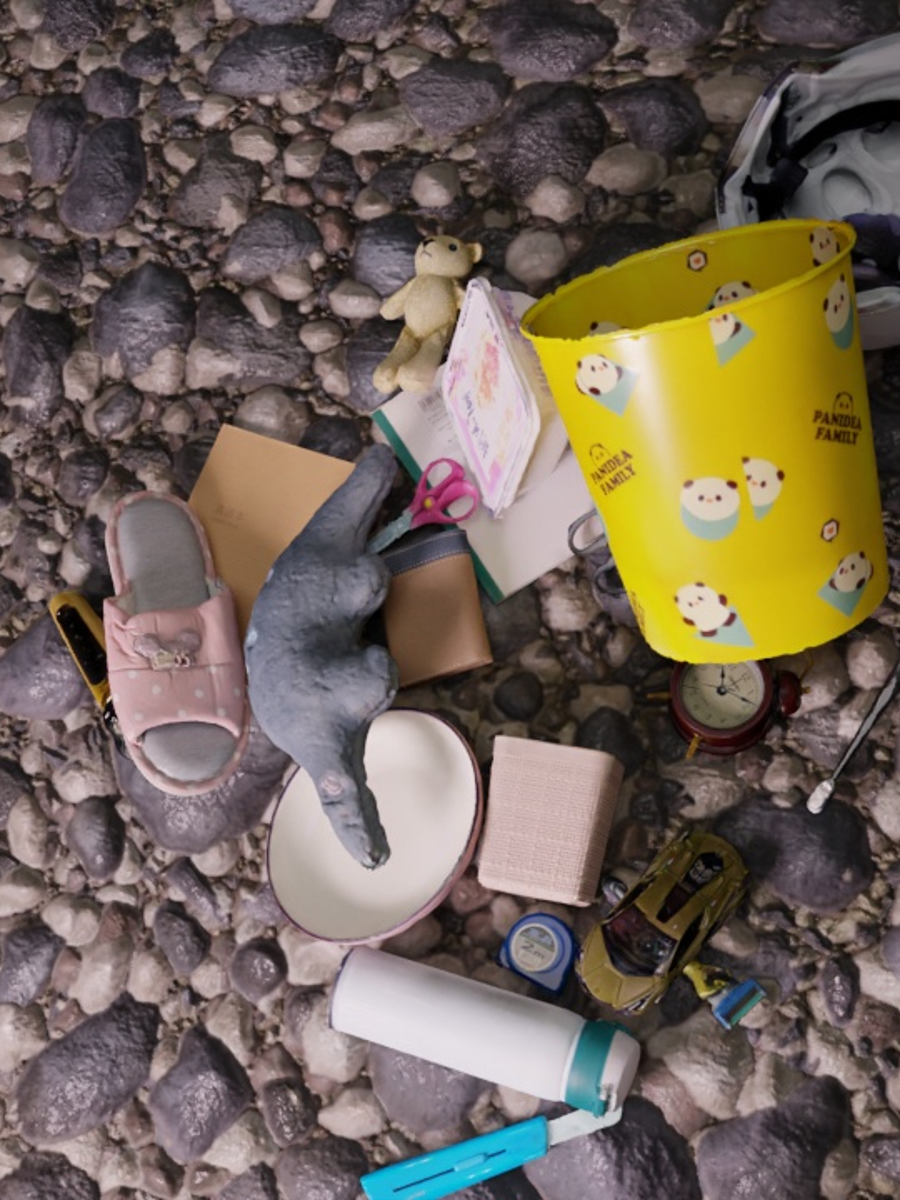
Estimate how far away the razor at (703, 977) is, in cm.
112.5
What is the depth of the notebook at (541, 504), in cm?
127.0
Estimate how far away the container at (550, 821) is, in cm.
114.0
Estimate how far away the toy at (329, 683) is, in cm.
119.6
